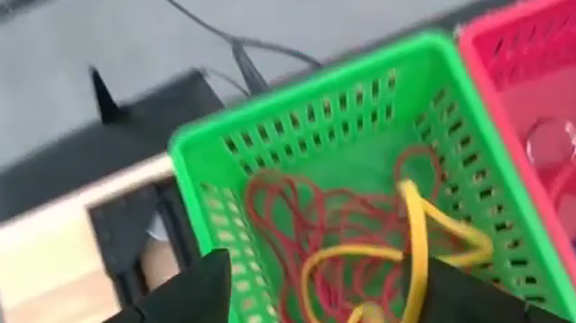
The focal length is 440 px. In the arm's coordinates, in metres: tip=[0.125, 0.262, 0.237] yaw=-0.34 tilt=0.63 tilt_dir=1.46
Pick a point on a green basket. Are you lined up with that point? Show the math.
Green basket: pixel (328, 130)
Where the gripper would land if it went straight down: (337, 291)
Error right in the picture ~ 0.000 m
Error up in the picture ~ 0.070 m
Picture right, in the arm's axes = (cos(yaw), sin(yaw)) = (cos(-0.34), sin(-0.34)) = (0.943, -0.333)
Picture up, in the arm's axes = (-sin(yaw), cos(yaw)) = (0.333, 0.943)
Move = error right * picture right + error up * picture up = 0.000 * (0.943, -0.333) + 0.070 * (0.333, 0.943) = (0.023, 0.066) m
Target = tip + move = (0.125, 0.262) + (0.023, 0.066) = (0.148, 0.328) m
Distance to move = sqrt(0.023**2 + 0.066**2) = 0.070 m
Lined up (within 0.02 m)? 0.070 >= 0.02, so no
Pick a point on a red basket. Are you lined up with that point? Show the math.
Red basket: pixel (557, 50)
Where the gripper would land if it went straight down: (337, 291)
Error right in the picture ~ 0.101 m
Error up in the picture ~ 0.101 m
Picture right, in the arm's axes = (cos(yaw), sin(yaw)) = (cos(-0.34), sin(-0.34)) = (0.943, -0.333)
Picture up, in the arm's axes = (-sin(yaw), cos(yaw)) = (0.333, 0.943)
Move = error right * picture right + error up * picture up = 0.101 * (0.943, -0.333) + 0.101 * (0.333, 0.943) = (0.129, 0.062) m
Target = tip + move = (0.125, 0.262) + (0.129, 0.062) = (0.254, 0.324) m
Distance to move = sqrt(0.129**2 + 0.062**2) = 0.143 m
Lined up (within 0.02 m)? 0.143 >= 0.02, so no
